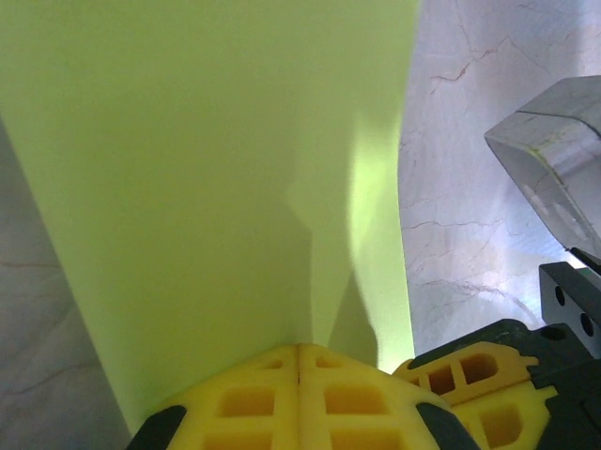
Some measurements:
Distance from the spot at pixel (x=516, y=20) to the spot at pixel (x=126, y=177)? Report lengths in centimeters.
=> 18.4 cm
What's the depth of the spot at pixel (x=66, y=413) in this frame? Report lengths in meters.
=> 0.061 m
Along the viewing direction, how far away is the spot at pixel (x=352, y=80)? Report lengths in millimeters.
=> 96 mm
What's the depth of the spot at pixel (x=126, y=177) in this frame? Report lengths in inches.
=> 2.4 in
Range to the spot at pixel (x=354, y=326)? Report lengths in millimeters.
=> 113 mm
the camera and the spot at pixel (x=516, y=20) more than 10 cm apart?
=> yes
